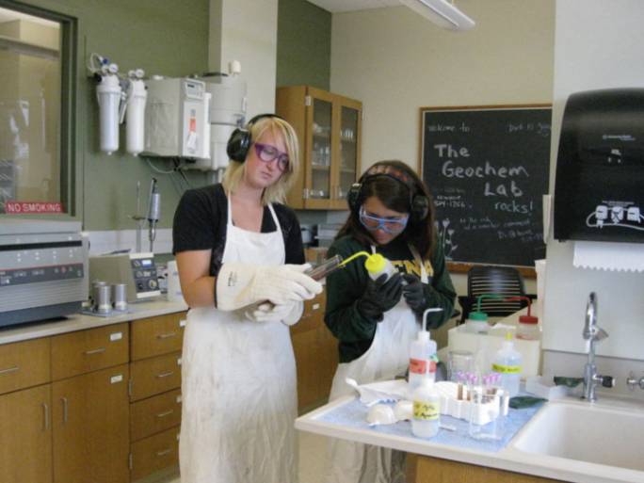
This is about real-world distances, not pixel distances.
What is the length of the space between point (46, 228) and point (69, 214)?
78 cm

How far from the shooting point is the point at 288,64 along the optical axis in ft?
18.2

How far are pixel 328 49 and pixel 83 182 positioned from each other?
3028mm

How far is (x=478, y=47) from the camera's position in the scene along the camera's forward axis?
550 centimetres

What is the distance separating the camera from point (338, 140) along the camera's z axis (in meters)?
5.62

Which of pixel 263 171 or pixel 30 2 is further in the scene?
pixel 30 2

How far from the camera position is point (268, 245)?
227 centimetres

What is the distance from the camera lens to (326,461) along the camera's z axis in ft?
7.13

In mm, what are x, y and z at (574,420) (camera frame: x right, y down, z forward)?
(668, 473, 1860)

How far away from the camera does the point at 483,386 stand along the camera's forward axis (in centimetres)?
178

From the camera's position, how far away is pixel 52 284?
2941mm

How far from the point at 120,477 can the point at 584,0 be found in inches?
107

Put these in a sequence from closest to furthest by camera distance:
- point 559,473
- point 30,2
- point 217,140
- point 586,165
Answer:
point 559,473
point 586,165
point 30,2
point 217,140

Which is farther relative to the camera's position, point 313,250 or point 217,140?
point 313,250

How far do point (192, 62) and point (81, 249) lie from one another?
5.92ft

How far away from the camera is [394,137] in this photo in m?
5.87

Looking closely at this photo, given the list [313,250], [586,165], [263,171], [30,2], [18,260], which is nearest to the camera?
[586,165]

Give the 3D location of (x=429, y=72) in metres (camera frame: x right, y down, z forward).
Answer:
(0.87, -1.36, 5.70)

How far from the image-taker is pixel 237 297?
203cm

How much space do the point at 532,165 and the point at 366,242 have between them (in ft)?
11.6

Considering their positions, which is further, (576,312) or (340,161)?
(340,161)

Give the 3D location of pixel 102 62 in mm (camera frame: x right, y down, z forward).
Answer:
(-1158, -943, 3711)

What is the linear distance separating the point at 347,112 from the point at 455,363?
13.4 feet
